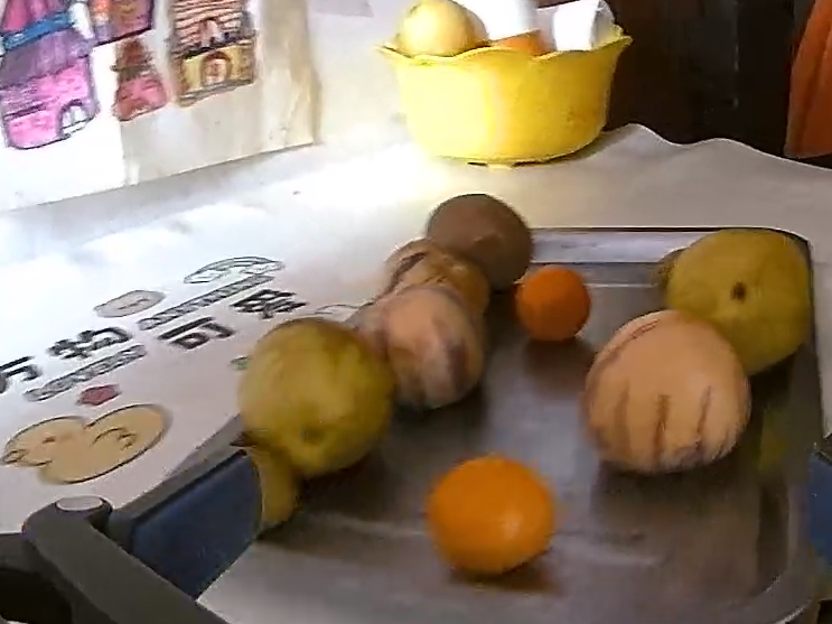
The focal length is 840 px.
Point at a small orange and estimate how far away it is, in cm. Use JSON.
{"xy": [493, 520], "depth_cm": 21.1}
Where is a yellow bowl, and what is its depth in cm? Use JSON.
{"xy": [486, 105], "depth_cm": 61.7}
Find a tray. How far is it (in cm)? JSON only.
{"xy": [703, 556], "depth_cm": 21.6}
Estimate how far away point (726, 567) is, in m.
0.210
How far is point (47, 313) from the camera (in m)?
0.408
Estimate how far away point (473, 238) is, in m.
0.394
